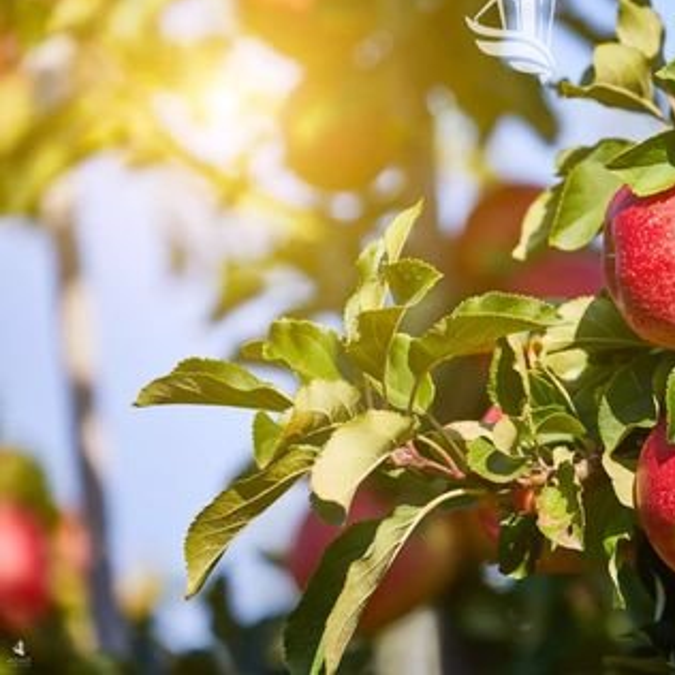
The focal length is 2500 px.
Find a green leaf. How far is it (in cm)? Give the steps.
Position in the image: (214, 387)
Endpoints: (144, 387), (291, 400)
Span in pixels = sqrt((291 - 144)**2 + (400 - 387)**2) = 148 px
Actual span ~ 5.2 cm
Distance from the camera = focal length * actual span / span in pixels = 2500 * 5.2 / 148 = 87.8 cm
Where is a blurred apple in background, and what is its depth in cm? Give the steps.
Position in the image: (402, 573)
Endpoints: (291, 543), (458, 571)
Span in pixels = sqrt((458 - 291)**2 + (571 - 543)**2) = 169 px
Actual span ~ 8.7 cm
Distance from the camera = focal length * actual span / span in pixels = 2500 * 8.7 / 169 = 128.7 cm
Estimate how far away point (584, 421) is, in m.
0.918
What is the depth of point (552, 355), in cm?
93.7
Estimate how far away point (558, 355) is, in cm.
93.9
